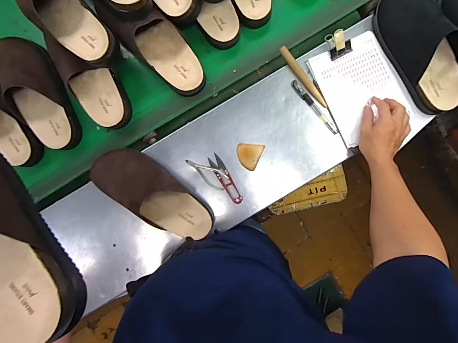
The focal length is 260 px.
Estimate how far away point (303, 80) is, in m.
0.554
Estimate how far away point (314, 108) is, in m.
0.560
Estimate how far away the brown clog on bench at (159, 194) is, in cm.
52.7
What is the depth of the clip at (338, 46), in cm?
55.6
